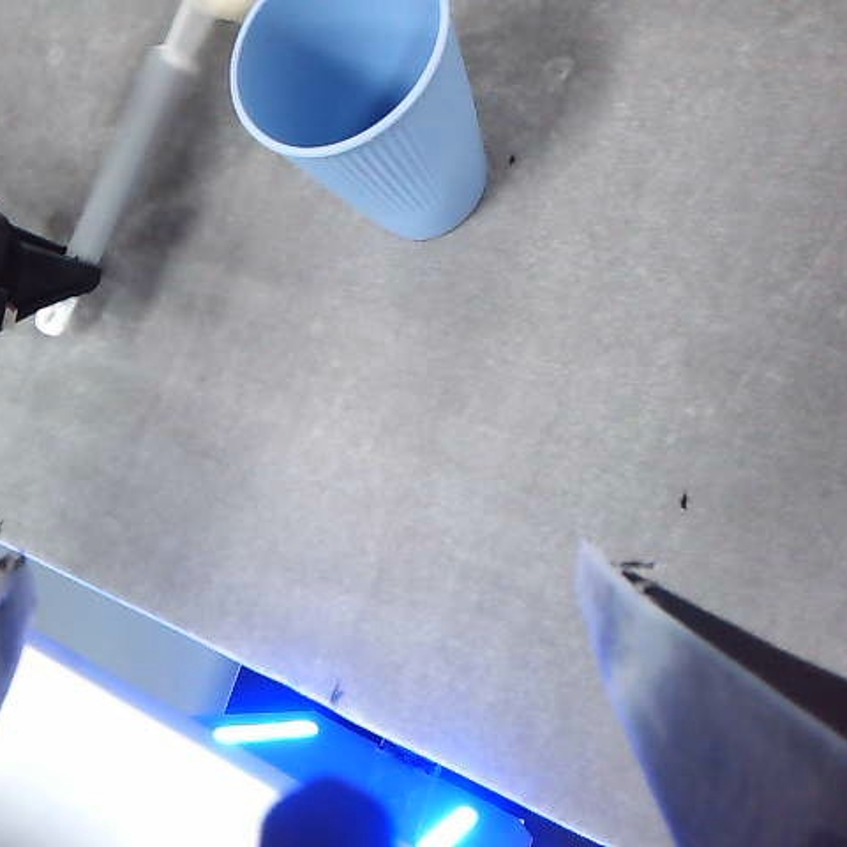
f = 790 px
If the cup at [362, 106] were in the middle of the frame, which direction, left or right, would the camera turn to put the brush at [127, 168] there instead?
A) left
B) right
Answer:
A
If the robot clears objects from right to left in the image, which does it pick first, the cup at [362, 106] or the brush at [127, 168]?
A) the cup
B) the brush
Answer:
A
